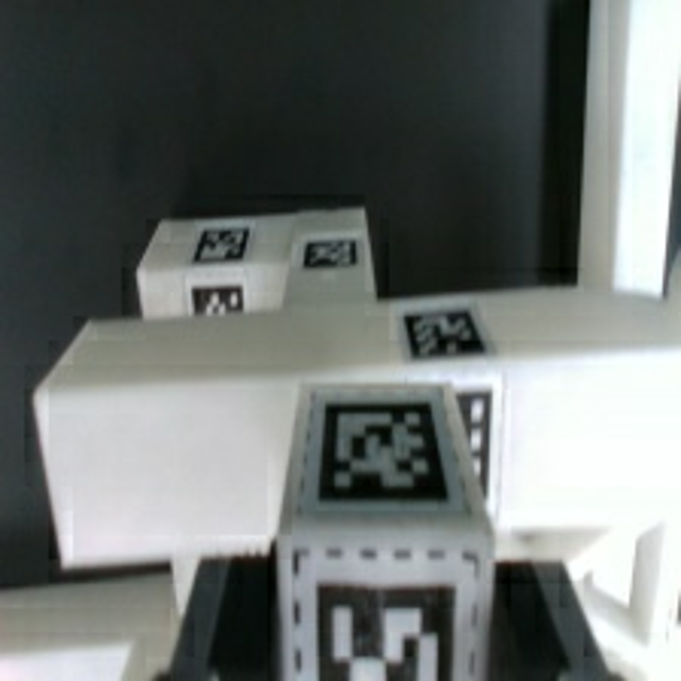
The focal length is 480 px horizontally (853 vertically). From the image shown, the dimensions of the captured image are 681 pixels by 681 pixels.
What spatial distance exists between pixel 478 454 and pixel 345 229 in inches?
3.55

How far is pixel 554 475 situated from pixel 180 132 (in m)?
0.169

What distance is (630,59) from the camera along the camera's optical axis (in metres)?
0.179

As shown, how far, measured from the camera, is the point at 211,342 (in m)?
0.140

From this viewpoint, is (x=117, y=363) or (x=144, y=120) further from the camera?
(x=144, y=120)

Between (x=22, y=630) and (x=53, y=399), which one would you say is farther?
(x=22, y=630)

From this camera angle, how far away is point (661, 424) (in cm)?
12.9

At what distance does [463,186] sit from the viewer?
0.217 metres

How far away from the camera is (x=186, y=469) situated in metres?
0.130

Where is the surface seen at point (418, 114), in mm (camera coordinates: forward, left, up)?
(210, -32, 55)

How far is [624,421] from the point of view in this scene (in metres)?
0.129

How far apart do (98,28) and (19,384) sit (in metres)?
0.108

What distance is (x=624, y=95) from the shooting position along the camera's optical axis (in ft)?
0.602

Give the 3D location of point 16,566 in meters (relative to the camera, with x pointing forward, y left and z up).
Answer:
(0.256, 0.176, -0.070)

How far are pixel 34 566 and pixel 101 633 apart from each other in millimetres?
54

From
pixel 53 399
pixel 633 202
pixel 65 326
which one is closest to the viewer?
pixel 53 399

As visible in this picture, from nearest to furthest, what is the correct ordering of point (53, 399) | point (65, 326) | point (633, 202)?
point (53, 399) < point (633, 202) < point (65, 326)

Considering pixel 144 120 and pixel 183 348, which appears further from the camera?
pixel 144 120

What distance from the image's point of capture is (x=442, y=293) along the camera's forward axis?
22.7cm

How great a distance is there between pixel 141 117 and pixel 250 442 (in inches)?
4.90

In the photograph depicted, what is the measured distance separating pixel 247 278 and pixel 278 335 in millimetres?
56

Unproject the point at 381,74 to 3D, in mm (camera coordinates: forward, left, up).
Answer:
(207, -16, 63)

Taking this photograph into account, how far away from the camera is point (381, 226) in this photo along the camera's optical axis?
22.1 cm
